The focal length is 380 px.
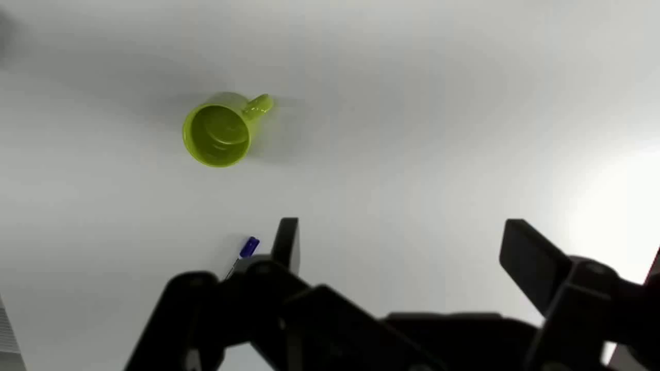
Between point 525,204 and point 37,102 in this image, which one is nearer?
point 37,102

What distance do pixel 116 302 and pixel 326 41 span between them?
588 millimetres

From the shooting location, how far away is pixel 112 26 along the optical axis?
51.7 cm

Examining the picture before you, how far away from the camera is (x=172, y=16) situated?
51.6 cm

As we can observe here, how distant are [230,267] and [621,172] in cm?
69.7

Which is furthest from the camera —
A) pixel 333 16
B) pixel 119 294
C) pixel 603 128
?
pixel 119 294

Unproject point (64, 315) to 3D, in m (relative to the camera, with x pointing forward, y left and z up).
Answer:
(0.696, 0.492, -0.236)

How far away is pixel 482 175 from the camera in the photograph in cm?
63.4

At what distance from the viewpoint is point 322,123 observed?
58.5cm

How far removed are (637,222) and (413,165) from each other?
1.429 feet

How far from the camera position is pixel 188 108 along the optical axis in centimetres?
56.5

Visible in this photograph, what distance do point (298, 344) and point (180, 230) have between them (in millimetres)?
600

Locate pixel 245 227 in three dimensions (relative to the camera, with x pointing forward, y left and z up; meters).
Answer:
(0.648, 0.148, -0.069)

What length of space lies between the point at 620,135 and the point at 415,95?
352 millimetres

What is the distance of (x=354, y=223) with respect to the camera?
2.151 feet

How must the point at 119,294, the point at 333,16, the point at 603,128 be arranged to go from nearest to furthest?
the point at 333,16 → the point at 603,128 → the point at 119,294

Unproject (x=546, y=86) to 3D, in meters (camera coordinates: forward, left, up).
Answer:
(0.582, -0.329, 0.154)

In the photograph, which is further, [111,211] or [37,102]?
[111,211]

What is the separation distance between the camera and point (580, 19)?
21.52 inches

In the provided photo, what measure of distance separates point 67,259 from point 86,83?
312mm

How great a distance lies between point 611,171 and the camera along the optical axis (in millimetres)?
644

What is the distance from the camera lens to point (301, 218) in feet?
2.12

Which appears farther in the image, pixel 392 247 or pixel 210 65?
pixel 392 247
